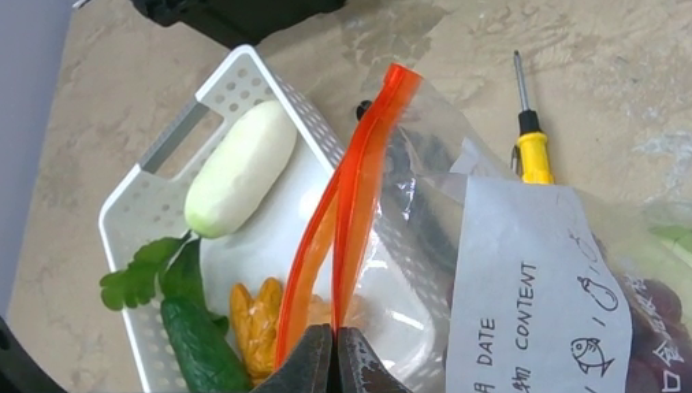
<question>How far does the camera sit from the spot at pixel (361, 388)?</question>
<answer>The depth is 3.8 in.</answer>
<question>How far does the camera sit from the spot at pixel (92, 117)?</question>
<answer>The depth is 30.0 in.</answer>
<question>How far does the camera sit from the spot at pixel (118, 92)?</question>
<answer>The depth is 29.1 in.</answer>
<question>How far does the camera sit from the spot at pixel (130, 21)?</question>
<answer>The depth is 30.6 in.</answer>
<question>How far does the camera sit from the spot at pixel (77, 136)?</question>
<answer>The depth is 30.4 in.</answer>
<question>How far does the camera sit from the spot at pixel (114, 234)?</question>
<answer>The depth is 20.0 in.</answer>
